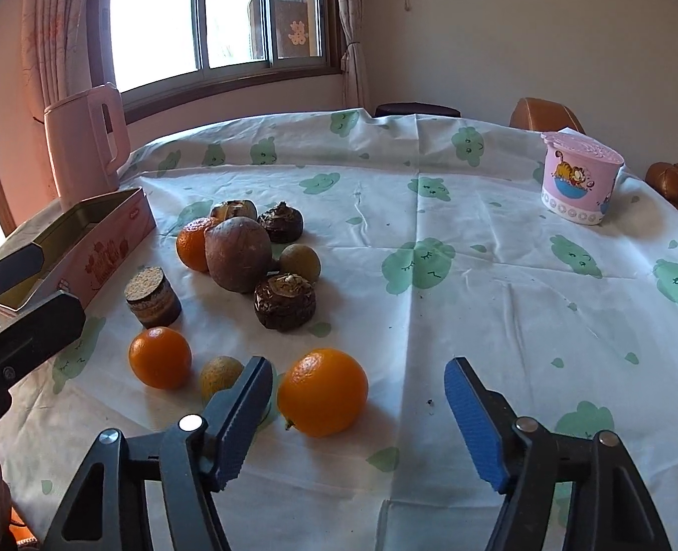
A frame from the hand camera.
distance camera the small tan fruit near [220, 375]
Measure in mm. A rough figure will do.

125 millimeters

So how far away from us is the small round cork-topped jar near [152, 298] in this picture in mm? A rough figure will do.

166 millimeters

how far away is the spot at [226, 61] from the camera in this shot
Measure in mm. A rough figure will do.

1318 millimeters

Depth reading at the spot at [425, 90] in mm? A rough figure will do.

2038 millimeters

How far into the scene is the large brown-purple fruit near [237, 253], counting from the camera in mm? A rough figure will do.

175 millimeters

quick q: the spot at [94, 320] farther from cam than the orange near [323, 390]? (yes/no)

Yes

